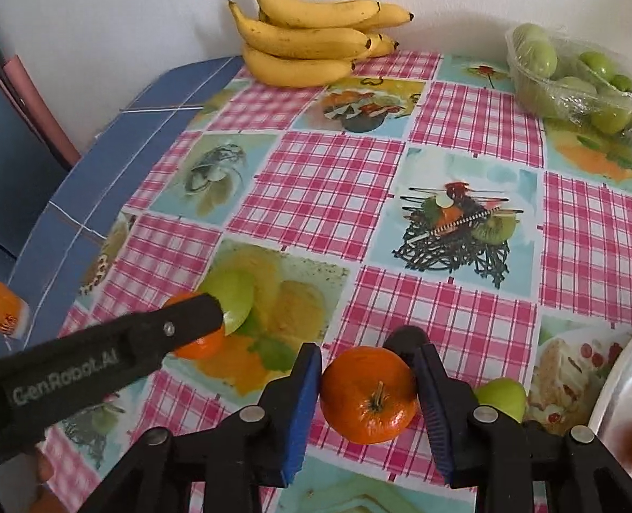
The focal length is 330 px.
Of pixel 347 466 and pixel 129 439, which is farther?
pixel 129 439

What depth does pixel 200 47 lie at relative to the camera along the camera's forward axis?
0.50 meters

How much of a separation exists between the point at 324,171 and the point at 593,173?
24.0 cm

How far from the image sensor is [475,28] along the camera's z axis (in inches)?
11.84

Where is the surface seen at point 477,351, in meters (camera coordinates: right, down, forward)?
(0.094, 0.057, 0.172)

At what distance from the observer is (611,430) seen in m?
0.12

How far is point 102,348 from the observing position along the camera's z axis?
2.69 inches

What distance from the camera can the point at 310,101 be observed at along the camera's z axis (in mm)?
342

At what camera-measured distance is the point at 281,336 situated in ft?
0.69

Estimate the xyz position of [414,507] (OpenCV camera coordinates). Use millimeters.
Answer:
(49, 138, 136)

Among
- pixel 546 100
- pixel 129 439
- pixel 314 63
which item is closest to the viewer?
pixel 129 439

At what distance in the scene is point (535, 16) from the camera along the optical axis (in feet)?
0.81

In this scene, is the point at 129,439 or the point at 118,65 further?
the point at 118,65

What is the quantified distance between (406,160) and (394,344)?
0.521 ft

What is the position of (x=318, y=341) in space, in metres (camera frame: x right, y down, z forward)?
(0.001, 0.054, 0.203)

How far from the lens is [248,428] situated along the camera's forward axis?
7.0 centimetres

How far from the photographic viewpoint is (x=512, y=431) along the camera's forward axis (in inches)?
2.28

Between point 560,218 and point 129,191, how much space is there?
44.6 centimetres

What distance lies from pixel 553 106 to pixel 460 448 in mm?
309

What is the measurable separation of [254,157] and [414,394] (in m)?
0.27

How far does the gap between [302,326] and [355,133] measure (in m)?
0.18

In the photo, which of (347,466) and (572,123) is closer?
(347,466)

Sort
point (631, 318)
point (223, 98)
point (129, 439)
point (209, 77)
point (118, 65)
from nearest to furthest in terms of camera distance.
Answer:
point (631, 318) < point (129, 439) < point (223, 98) < point (209, 77) < point (118, 65)
